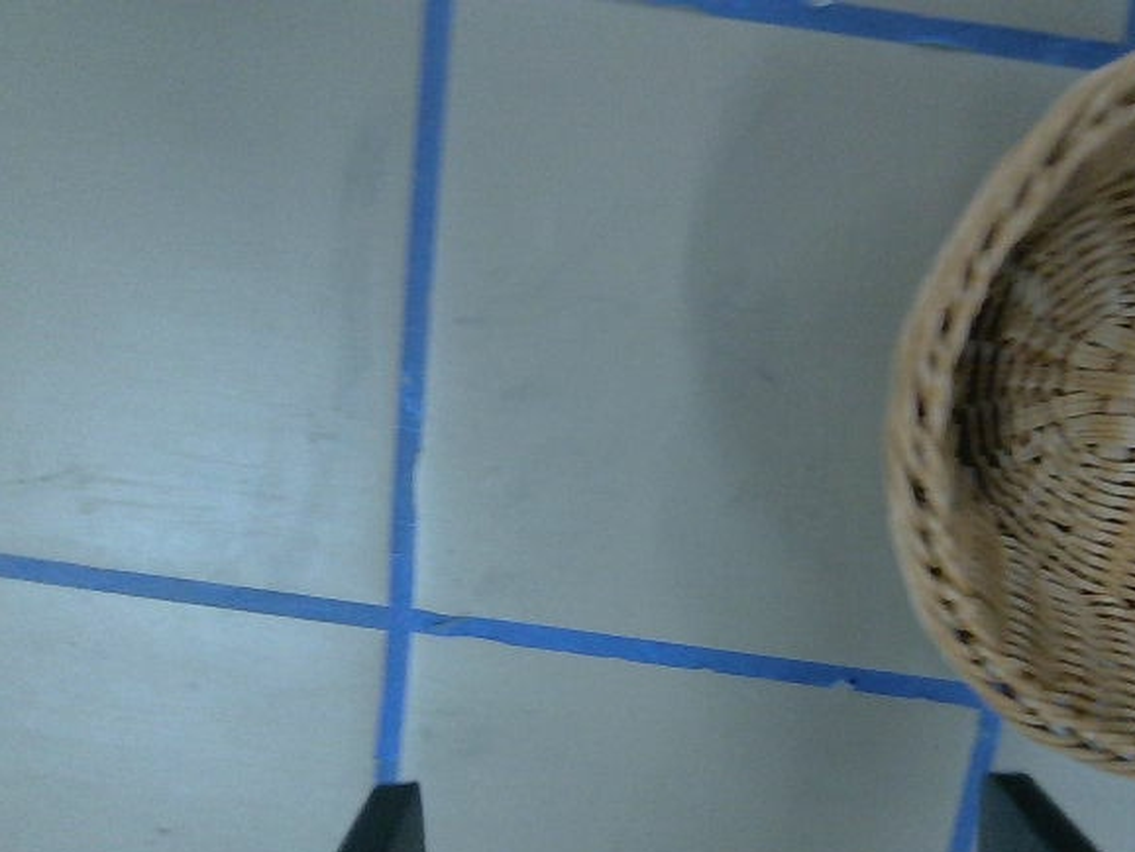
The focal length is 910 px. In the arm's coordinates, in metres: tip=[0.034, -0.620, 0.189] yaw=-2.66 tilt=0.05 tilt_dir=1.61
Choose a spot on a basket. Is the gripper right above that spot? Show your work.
Basket: at (1071, 430)
Spot straight below the gripper: (671, 546)
Offset right in the picture ≈ 0.142 m
Offset up in the picture ≈ 0.043 m
Picture right, in the arm's axes = (cos(yaw), sin(yaw)) = (cos(-2.66), sin(-2.66)) = (-0.886, -0.463)
Picture up, in the arm's axes = (-sin(yaw), cos(yaw)) = (0.463, -0.886)
Move = offset right × picture right + offset up × picture up = 0.142 × (-0.886, -0.463) + 0.043 × (0.463, -0.886) = (-0.106, -0.104) m
New position = tip + move = (0.034, -0.620) + (-0.106, -0.104) = (-0.072, -0.724) m
Length of the move = √((-0.106)² + (-0.104)²) = 0.148 m
Lined up (within 0.02 m)? 0.148 ≥ 0.02, so no
